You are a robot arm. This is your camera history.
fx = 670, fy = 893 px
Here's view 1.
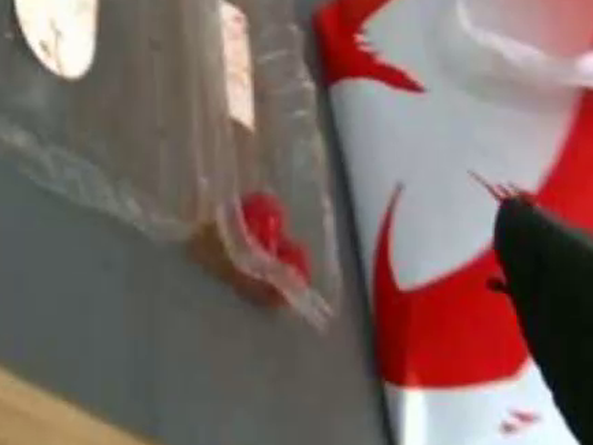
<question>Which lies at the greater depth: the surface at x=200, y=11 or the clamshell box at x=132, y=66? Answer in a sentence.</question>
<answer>Comparing how far the surface at x=200, y=11 and the clamshell box at x=132, y=66 are from the camera, the farther is the surface at x=200, y=11.</answer>
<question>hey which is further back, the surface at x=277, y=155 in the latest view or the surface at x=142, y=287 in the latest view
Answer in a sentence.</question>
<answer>Checking the surface at x=277, y=155 in the latest view against the surface at x=142, y=287 in the latest view, the farther from the camera turns out to be the surface at x=277, y=155 in the latest view.</answer>
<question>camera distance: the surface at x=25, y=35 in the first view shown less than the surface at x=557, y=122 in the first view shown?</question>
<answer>yes</answer>
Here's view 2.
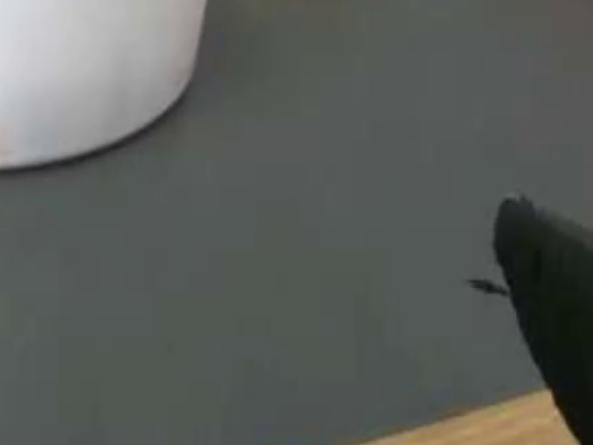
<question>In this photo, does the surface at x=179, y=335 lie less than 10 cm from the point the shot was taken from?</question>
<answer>no</answer>
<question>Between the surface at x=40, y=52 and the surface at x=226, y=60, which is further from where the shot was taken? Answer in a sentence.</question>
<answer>As for the surface at x=226, y=60 and the surface at x=40, y=52, the farther away is the surface at x=226, y=60.</answer>
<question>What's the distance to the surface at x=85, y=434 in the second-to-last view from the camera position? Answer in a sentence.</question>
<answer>Measured from the camera, the surface at x=85, y=434 in the second-to-last view is 19.3 cm away.</answer>
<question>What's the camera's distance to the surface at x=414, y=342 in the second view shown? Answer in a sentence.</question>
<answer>The surface at x=414, y=342 in the second view shown appears at a camera distance of 22.8 cm.</answer>
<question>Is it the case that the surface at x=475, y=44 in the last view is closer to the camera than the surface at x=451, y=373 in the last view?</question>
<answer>no</answer>
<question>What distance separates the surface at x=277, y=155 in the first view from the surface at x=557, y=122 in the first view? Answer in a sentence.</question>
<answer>The vector from the surface at x=277, y=155 in the first view to the surface at x=557, y=122 in the first view has a length of 15.4 cm.</answer>
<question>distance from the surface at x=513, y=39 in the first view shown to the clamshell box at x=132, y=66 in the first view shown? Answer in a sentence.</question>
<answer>Measured point to point, the surface at x=513, y=39 in the first view shown and the clamshell box at x=132, y=66 in the first view shown are 20.6 cm apart.</answer>
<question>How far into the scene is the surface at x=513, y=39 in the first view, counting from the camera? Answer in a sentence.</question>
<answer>The surface at x=513, y=39 in the first view has a depth from the camera of 36.8 cm.</answer>
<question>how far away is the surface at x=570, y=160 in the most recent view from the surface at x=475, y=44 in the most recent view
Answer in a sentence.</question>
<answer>The vector from the surface at x=475, y=44 in the most recent view to the surface at x=570, y=160 in the most recent view has a length of 10.5 cm.</answer>
